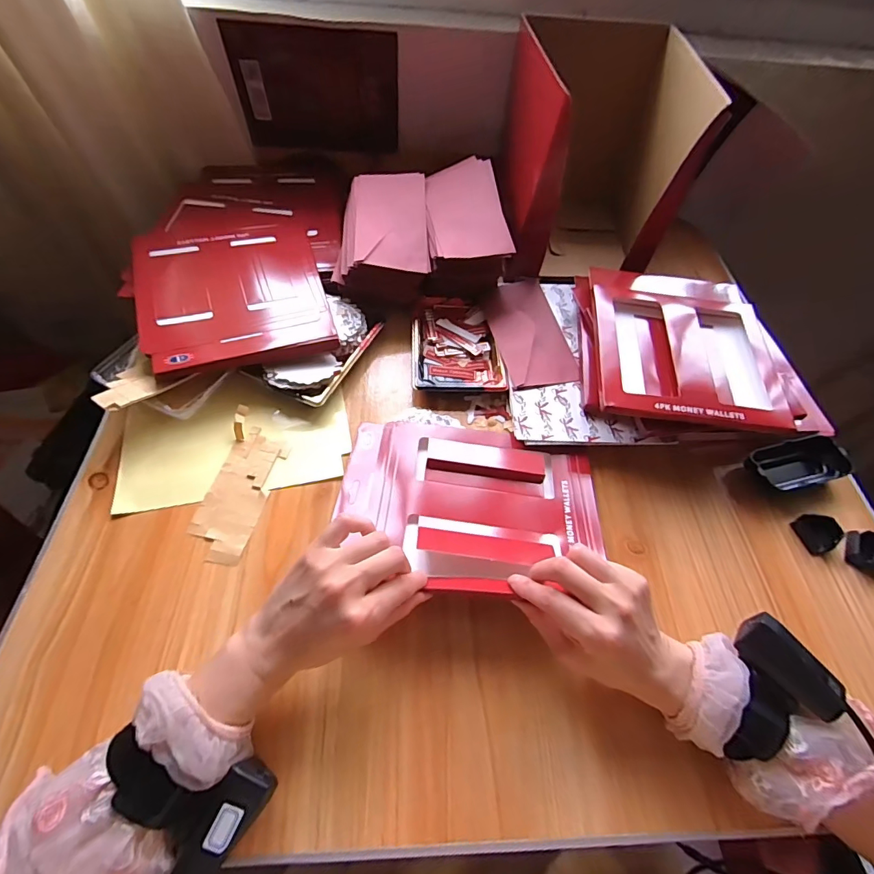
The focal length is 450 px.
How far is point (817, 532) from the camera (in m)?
0.458
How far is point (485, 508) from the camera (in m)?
0.424
